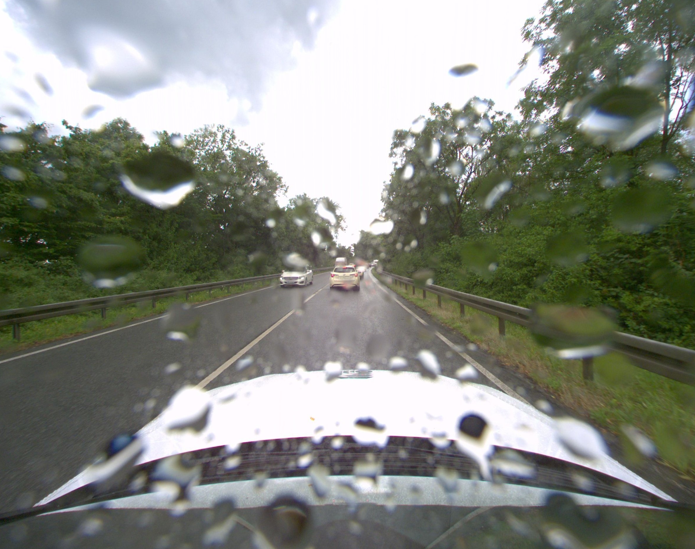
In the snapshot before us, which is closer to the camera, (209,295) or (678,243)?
(678,243)

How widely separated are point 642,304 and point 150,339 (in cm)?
958

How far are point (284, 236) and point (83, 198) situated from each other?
26.6 meters

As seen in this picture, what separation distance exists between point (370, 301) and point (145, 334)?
7503 millimetres

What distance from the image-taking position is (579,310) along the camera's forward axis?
645 cm

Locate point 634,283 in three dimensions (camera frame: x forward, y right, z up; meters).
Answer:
(6.16, 6.13, -0.17)

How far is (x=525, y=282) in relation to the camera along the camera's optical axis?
8609mm

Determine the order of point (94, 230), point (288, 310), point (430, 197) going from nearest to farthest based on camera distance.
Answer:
point (288, 310) < point (94, 230) < point (430, 197)

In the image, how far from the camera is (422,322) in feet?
23.9

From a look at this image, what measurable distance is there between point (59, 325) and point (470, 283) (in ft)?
43.4

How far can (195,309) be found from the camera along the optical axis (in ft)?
33.5

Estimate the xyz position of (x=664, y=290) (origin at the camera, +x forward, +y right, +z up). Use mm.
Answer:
(5738, 6290, -308)

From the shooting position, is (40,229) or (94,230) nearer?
(40,229)

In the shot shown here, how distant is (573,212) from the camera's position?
27.3 feet

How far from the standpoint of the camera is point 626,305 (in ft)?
20.0

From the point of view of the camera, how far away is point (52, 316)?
6.39 m

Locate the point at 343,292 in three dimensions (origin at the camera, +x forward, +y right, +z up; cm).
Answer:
(1523, -24, -94)

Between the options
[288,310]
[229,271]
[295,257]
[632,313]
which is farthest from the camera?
[295,257]

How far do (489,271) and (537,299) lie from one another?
3.79 meters

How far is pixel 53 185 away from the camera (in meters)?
10.6

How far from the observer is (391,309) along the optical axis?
9365 mm

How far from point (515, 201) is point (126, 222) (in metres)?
27.0

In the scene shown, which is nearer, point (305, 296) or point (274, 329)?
point (274, 329)
